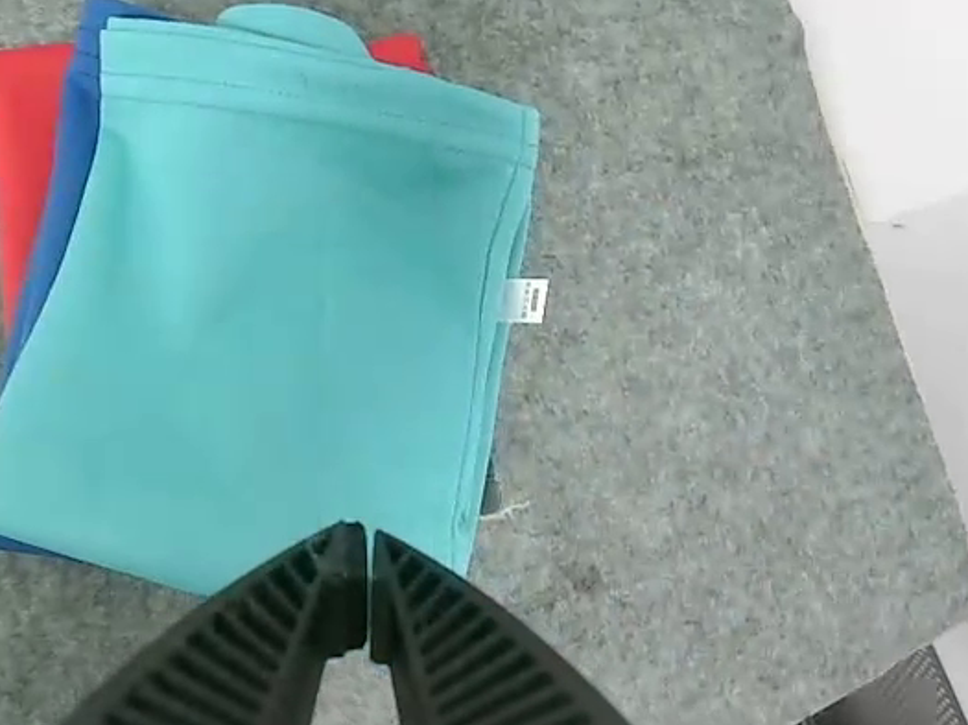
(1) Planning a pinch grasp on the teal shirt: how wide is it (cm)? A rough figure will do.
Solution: 15 centimetres, roughly.
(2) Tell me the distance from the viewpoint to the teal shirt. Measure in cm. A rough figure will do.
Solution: 24 centimetres or so.
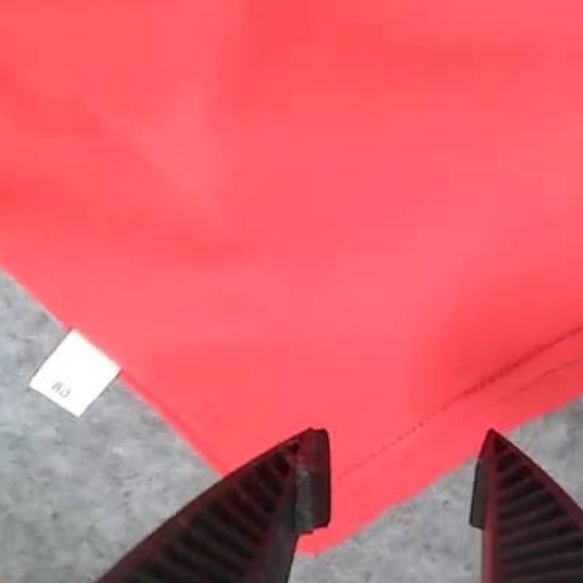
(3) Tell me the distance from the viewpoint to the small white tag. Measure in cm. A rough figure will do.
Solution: 18 centimetres or so.
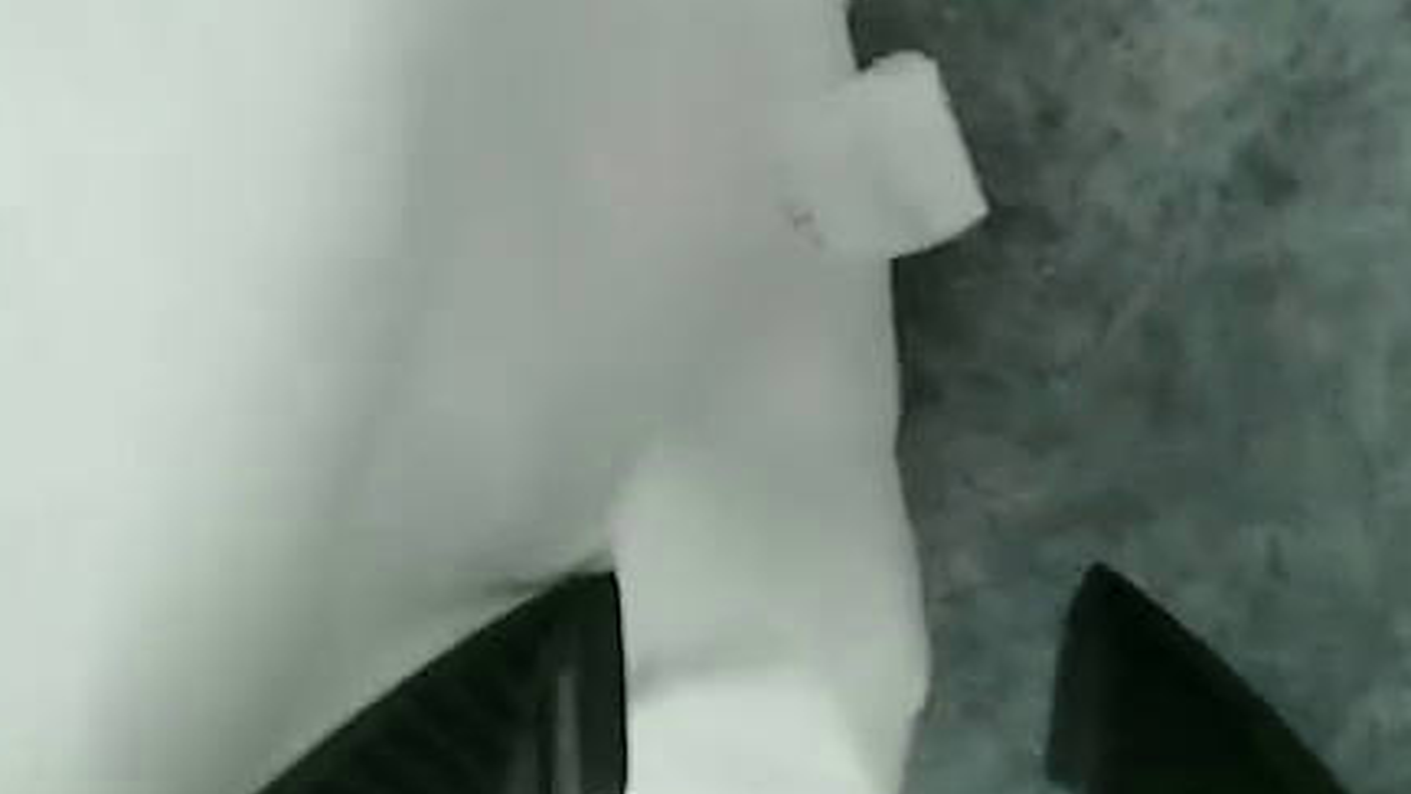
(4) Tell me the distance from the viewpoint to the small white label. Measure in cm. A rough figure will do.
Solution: 13 centimetres or so.
